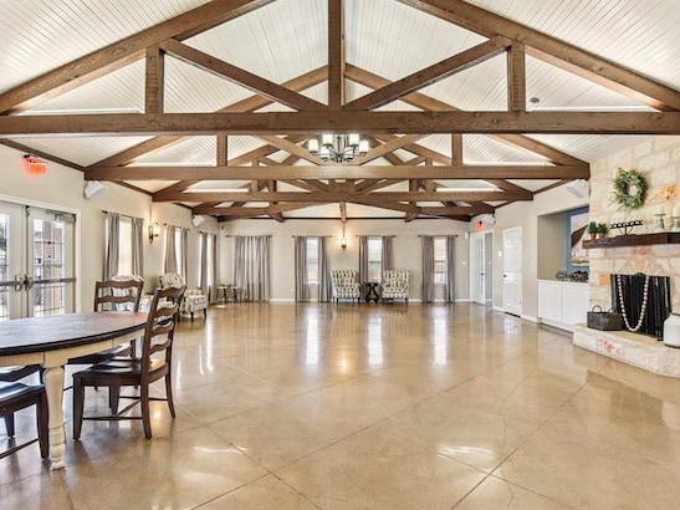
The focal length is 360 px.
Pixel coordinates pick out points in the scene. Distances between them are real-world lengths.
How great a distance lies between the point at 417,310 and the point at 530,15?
22.6 feet

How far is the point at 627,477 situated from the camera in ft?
6.65

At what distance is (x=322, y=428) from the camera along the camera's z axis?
2.67 metres

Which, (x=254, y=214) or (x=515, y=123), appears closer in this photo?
(x=515, y=123)

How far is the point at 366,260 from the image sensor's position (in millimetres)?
11108

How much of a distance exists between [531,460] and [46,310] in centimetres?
600

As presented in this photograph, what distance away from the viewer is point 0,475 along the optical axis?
213 cm

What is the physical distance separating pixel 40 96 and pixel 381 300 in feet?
29.4

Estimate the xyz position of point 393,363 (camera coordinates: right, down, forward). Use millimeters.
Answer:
(651, 1317, 4348)

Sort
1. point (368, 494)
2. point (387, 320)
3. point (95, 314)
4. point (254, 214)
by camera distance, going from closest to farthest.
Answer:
1. point (368, 494)
2. point (95, 314)
3. point (387, 320)
4. point (254, 214)

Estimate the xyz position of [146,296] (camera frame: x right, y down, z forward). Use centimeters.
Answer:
(-369, 80, 698)

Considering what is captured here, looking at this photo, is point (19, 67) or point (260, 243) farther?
point (260, 243)

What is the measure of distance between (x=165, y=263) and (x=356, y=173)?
5.12 meters

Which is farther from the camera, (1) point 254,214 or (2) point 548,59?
(1) point 254,214

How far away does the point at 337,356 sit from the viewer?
472 cm

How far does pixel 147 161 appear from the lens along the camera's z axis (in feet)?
21.2

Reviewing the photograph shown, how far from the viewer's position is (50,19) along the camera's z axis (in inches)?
123

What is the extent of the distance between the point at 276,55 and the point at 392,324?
198 inches

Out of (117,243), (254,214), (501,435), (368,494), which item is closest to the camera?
(368,494)

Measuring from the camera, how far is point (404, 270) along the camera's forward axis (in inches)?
437

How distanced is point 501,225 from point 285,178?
5.91m

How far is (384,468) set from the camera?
84.2 inches

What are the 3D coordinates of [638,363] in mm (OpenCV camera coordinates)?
(3490, 1273, 4137)
